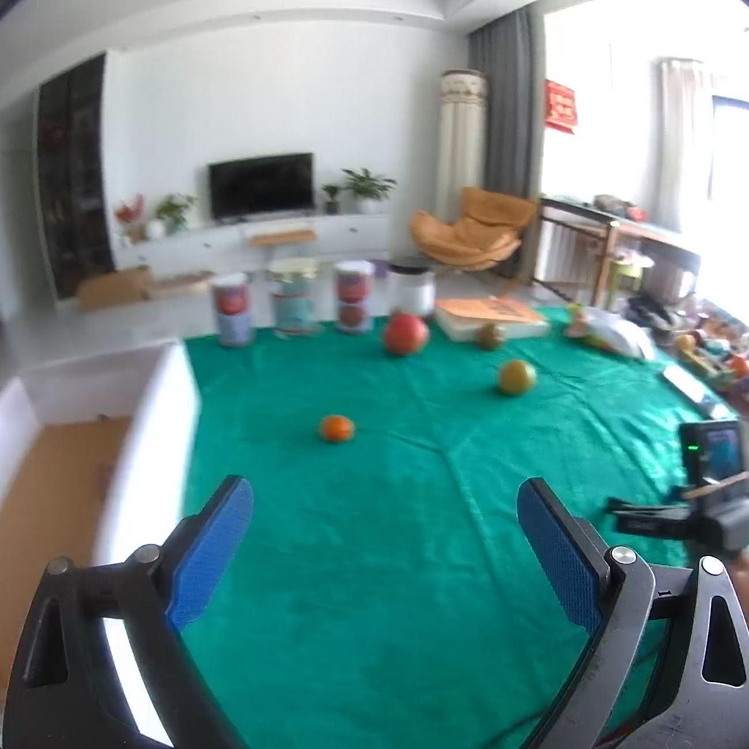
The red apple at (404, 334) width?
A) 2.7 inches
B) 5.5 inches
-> A
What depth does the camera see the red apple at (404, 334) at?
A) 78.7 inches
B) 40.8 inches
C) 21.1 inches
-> C
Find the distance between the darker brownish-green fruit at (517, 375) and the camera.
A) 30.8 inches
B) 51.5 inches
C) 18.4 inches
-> C
